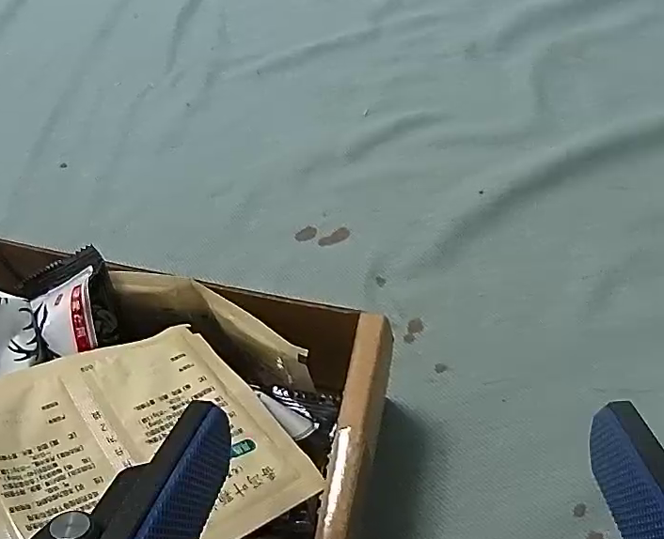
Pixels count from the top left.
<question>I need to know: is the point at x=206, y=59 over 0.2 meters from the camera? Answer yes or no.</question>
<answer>yes</answer>
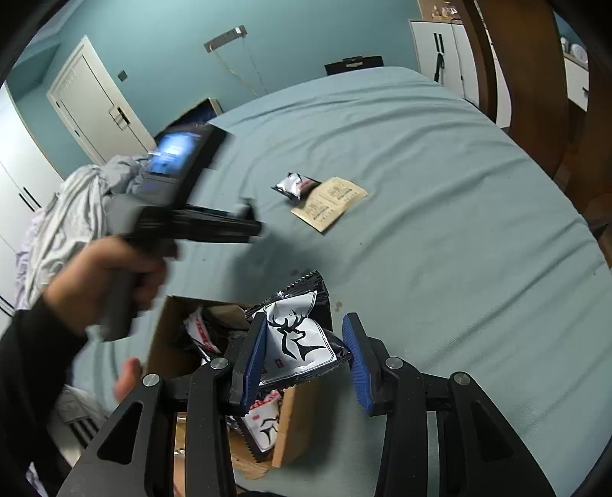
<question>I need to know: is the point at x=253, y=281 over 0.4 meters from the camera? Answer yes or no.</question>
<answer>no</answer>
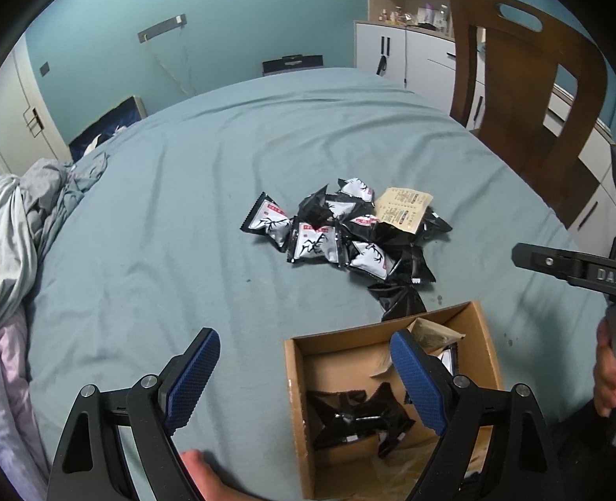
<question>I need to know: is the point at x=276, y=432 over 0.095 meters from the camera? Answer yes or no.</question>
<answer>yes</answer>
